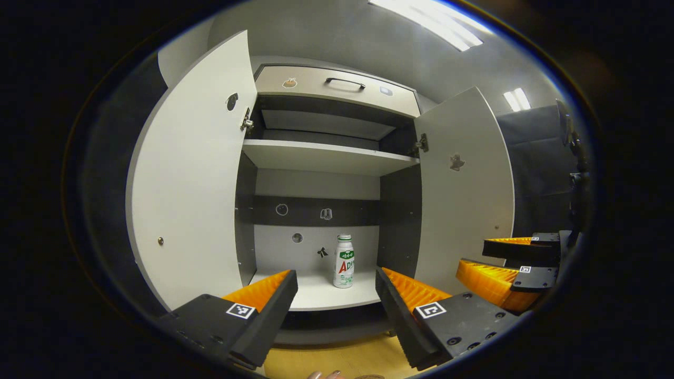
depth from camera for the spot at (380, 205)
Answer in m. Return JSON.
=> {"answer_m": 0.693}
Given the spot at (468, 253) and the spot at (368, 205), return the one farther from the camera. Return JSON.
=> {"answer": "spot at (368, 205)"}
how about the spot at (461, 133), is it farther than 0.2 meters from the camera
Return JSON.
=> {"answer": true}
From where this photo was taken, how far away is the spot at (218, 237)? Answer in m. Return JSON.
=> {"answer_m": 0.248}
In three-dimensional space, how far apart are the spot at (380, 205) and the spot at (218, 237)? Answer in m. Return JSON.
=> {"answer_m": 0.604}
What's farther from the viewpoint: the spot at (218, 211) or the spot at (408, 149)? Return JSON.
=> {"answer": "spot at (408, 149)"}
What is the true 3D distance from the spot at (368, 205) to the spot at (461, 133)? Answer in m. Return JSON.
=> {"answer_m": 0.474}
